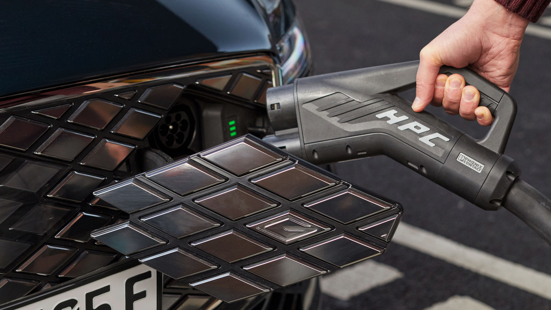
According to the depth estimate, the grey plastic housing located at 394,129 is 31.3 inches from the camera.
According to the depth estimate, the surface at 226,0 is 35.9 inches from the camera.
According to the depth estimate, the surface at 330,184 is 29.7 inches from the camera.
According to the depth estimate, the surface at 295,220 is 30.3 inches from the camera.
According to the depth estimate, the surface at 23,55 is 29.2 inches from the camera.
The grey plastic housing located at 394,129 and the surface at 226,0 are 10.6 inches apart.
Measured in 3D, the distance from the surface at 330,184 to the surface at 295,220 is 2.1 inches.
